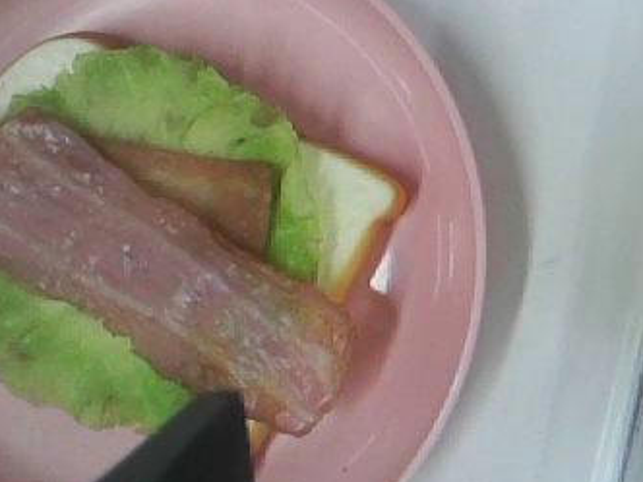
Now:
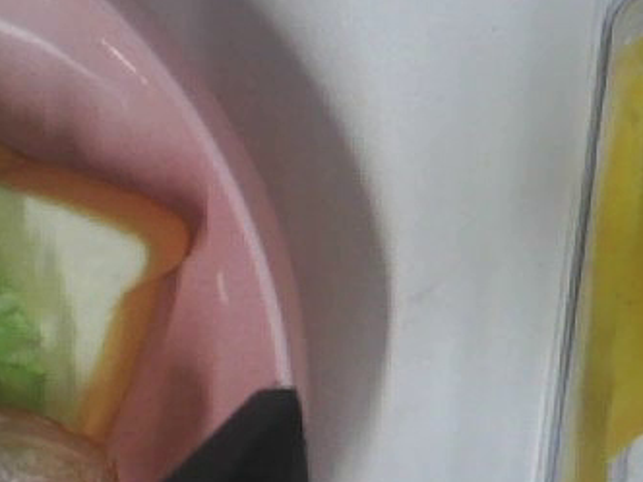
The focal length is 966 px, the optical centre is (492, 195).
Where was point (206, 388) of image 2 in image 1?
[398, 306]
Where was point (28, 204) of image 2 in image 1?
[323, 156]
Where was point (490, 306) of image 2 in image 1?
[597, 273]
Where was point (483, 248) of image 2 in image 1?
[597, 232]
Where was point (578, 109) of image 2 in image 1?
out of view
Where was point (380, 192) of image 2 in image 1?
[533, 188]
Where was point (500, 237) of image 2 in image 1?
[610, 226]
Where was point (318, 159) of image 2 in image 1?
[496, 162]
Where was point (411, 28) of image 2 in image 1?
[569, 85]
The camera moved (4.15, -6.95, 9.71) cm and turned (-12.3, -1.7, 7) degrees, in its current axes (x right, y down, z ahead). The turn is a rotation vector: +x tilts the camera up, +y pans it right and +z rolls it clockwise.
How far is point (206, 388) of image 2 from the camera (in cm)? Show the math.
Match in image 1: (398, 306)
Lens distortion: small
Corrected for the turn = (398, 306) rotated by (12.3, 1.7, -7) degrees = (429, 107)
Shift in y = 107 - 388 = -281 px
Pixels from centre = 107 - 195 = -88 px
Depth = (focal length · move down - pixels from centre · move ahead) / shift = (966 · (-6.95) - (-88) · 9.71) / (-281) = (-6713.7 - (-854.48)) / (-281) = -5859.22 / (-281) = 20.9 cm
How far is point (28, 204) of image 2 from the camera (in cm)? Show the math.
Match in image 1: (323, 156)
Lens distortion: small
Corrected for the turn = (323, 156) rotated by (12.3, 1.7, -7) degrees = (331, -36)
Shift in x = 331 - 28 = 303 px
Pixels from centre = 331 - 492 = -161 px
Depth = (focal length · move right - pixels from centre · move ahead) / shift = (966 · 4.15 - (-161) · 9.71) / 303 = (4008.9 - (-1563.31)) / 303 = 5572.21 / 303 = 18.4 cm
